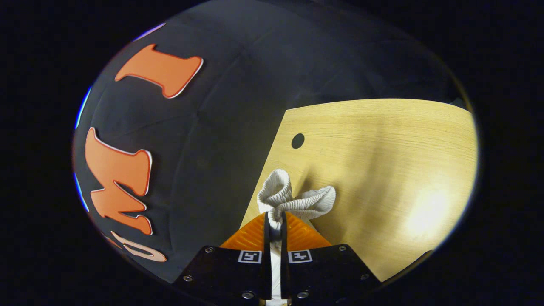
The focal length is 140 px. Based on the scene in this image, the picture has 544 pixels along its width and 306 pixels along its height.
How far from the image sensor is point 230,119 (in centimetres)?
42.1

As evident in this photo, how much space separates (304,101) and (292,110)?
0.083m

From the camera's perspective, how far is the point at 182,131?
335 mm

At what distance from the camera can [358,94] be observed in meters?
0.516

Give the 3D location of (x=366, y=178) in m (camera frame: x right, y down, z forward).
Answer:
(0.177, 0.047, 0.209)

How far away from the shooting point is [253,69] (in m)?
0.411

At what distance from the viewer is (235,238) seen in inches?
3.31

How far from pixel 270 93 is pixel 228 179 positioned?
40.8 centimetres

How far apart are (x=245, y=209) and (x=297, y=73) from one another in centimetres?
68.3

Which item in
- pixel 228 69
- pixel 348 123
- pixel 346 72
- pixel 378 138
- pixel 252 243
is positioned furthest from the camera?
pixel 346 72

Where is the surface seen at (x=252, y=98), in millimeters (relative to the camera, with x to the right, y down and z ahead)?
(-73, -237, 448)

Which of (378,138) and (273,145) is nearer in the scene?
(378,138)

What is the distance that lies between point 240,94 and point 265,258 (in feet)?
1.590

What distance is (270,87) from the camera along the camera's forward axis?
0.480 m

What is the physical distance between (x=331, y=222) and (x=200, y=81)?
1.793ft

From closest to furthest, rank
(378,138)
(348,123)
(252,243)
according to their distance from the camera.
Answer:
(252,243), (378,138), (348,123)

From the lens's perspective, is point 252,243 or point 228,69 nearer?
point 252,243

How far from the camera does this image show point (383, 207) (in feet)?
0.516

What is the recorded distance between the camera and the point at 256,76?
0.431 m

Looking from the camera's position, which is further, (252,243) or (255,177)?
(255,177)

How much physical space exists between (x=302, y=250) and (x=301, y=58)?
61.9 centimetres

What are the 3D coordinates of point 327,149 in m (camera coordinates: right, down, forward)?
(0.136, -0.019, 0.317)

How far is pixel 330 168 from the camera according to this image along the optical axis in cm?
29.1
